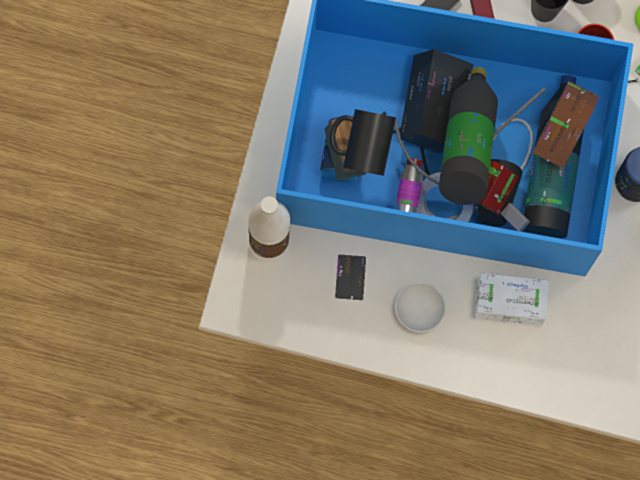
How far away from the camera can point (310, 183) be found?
14.097 ft

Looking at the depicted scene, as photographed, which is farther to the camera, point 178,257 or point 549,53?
point 178,257

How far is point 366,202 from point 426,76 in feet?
0.88

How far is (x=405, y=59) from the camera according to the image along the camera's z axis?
435.9 cm

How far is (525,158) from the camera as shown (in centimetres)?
431.4

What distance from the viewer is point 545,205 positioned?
4.21 meters

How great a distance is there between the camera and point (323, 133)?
14.174 feet

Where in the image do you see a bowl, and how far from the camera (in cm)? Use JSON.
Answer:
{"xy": [420, 307], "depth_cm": 424.5}

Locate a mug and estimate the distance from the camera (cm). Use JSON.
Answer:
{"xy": [366, 141], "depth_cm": 408.0}

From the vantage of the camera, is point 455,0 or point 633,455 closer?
point 455,0

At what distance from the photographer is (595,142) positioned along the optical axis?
170.45 inches

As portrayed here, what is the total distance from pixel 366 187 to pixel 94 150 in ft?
3.75

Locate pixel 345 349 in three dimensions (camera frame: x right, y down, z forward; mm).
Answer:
(48, 206, 4227)

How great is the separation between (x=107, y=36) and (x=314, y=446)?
1093 millimetres

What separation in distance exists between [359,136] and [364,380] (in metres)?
1.18

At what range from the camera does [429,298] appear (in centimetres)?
424.9

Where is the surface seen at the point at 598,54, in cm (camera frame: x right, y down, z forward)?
(52.4, -34.9, 421.7)

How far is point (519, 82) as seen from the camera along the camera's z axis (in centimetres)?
435.3
